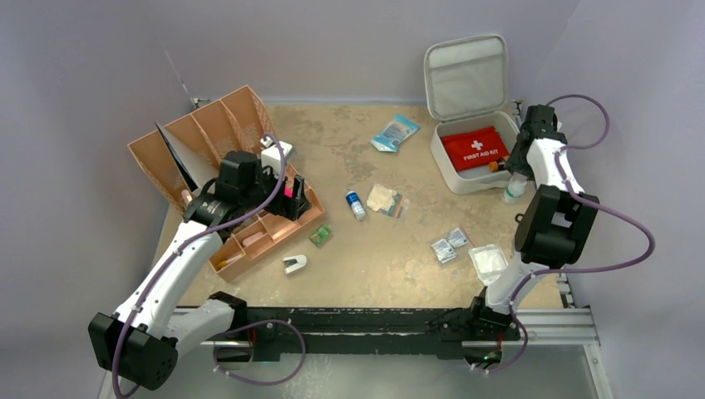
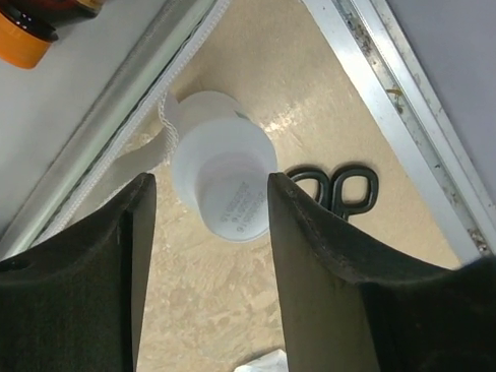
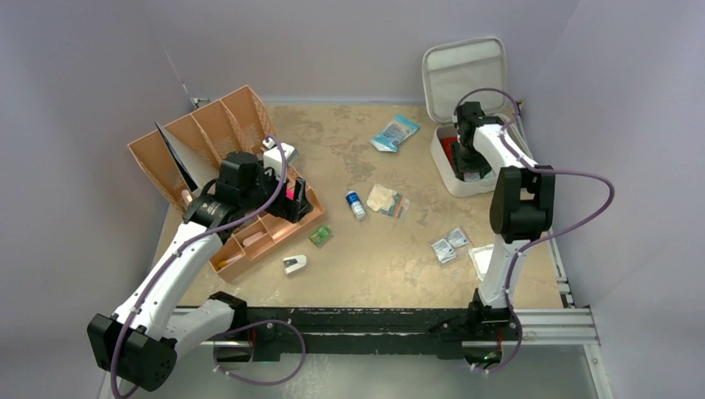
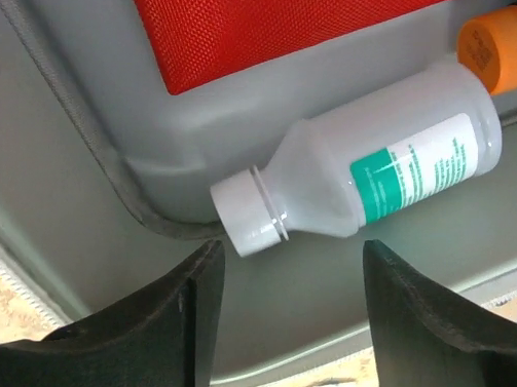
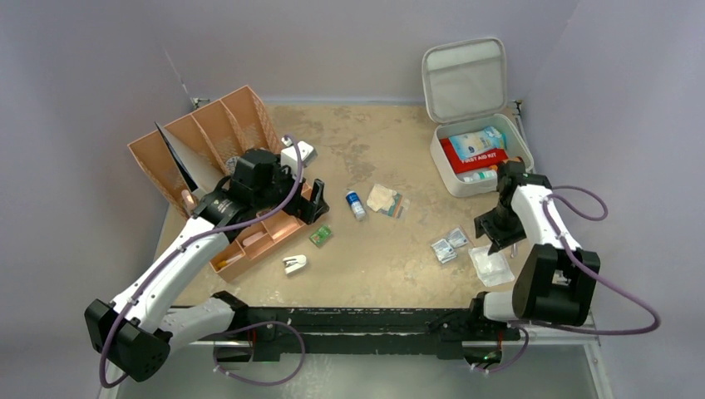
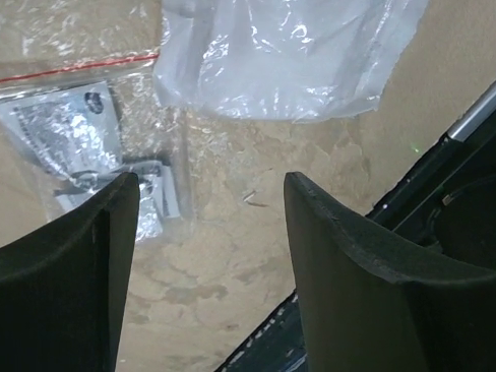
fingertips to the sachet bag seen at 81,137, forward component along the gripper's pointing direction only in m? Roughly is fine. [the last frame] 0.05 metres
